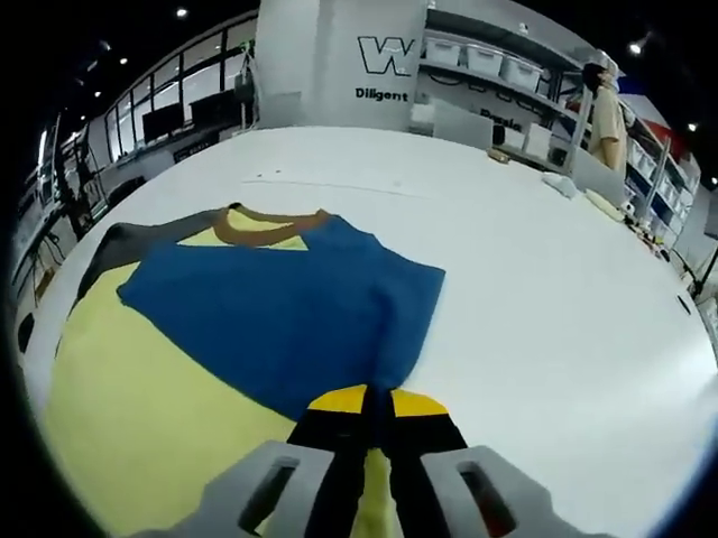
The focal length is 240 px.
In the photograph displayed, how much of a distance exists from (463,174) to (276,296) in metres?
0.437

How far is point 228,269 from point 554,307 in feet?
0.970

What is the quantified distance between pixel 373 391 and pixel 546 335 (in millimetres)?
154

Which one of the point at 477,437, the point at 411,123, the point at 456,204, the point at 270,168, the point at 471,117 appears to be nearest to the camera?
the point at 477,437

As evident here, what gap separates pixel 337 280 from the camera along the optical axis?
0.168 metres

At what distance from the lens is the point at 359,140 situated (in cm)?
56.6

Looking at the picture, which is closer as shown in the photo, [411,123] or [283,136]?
[283,136]

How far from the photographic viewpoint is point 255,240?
201mm

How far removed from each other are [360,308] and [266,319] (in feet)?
0.205

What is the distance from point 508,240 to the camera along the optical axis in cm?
25.3

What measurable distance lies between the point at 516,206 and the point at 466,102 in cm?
225.2

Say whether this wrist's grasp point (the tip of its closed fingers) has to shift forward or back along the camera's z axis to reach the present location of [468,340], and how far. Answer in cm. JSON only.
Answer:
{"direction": "forward", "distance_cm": 2.3}

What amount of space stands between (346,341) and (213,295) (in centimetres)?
10.7

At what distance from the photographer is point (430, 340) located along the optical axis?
0.150 metres

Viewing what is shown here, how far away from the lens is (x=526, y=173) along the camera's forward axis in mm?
590

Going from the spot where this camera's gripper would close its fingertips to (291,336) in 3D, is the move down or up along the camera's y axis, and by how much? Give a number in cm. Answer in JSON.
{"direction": "up", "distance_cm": 2.2}

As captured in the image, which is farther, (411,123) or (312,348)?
(411,123)

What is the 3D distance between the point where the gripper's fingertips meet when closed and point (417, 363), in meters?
0.020

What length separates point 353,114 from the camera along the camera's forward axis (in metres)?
2.001

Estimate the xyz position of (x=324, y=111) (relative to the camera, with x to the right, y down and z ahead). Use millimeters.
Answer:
(-498, -1784, 1982)

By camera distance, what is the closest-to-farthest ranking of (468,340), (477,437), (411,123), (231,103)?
1. (477,437)
2. (468,340)
3. (411,123)
4. (231,103)

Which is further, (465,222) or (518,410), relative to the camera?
(465,222)

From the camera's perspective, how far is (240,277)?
16.4cm

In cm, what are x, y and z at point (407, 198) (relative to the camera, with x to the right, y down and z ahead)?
(4.7, -11.0, 30.1)

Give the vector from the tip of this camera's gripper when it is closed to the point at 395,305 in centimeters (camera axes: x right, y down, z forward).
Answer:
(0.4, -4.0, 2.5)

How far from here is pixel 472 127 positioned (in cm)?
130.2

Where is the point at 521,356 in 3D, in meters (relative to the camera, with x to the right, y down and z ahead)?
(0.108, 0.055, 0.141)
